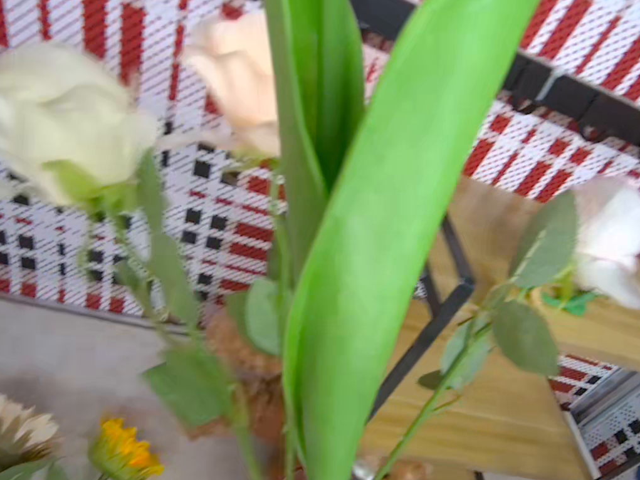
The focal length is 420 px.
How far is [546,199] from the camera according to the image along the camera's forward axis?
0.53 m

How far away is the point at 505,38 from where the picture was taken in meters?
0.06

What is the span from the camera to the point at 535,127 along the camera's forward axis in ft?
1.52

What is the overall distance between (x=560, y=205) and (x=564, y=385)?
66.0 centimetres

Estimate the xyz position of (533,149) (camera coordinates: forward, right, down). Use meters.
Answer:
(0.481, 0.241, -0.094)

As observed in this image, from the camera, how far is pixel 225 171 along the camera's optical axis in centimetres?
48.2

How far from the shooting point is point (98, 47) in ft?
1.30

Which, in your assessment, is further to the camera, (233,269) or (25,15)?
(233,269)

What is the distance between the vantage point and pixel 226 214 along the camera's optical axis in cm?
52.6

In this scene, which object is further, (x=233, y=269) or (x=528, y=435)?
(x=233, y=269)

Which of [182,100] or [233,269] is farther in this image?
[233,269]

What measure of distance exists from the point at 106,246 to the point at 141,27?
27.4 centimetres

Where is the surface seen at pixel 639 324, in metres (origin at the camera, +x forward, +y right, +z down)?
(0.347, 0.267, 0.067)

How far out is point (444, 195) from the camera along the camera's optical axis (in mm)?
61

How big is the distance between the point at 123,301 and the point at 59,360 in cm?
12.0

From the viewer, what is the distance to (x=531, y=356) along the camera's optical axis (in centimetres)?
23.1

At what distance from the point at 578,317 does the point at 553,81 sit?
0.20m

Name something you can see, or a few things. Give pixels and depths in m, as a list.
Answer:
- peach rose (236, 80): 0.172 m
